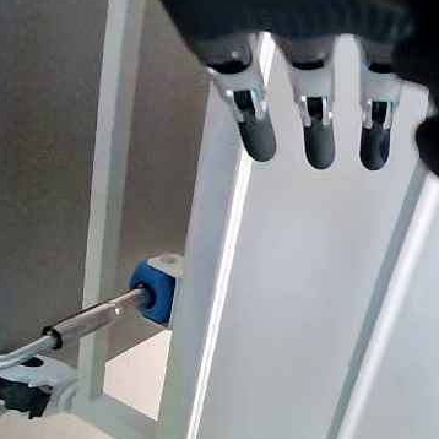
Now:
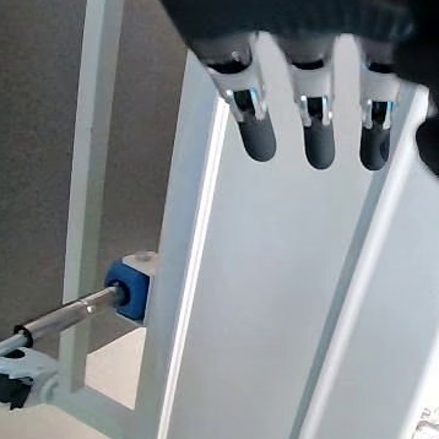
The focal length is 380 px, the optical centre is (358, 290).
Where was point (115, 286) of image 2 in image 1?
[141, 288]
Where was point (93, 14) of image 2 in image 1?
[115, 20]
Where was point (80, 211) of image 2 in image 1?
[101, 217]
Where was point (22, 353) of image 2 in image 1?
[41, 361]
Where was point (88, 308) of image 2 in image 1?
[116, 310]
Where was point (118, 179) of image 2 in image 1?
[135, 187]
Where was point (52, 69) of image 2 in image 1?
[72, 77]
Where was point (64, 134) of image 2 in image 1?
[83, 142]
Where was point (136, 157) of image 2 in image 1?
[153, 165]
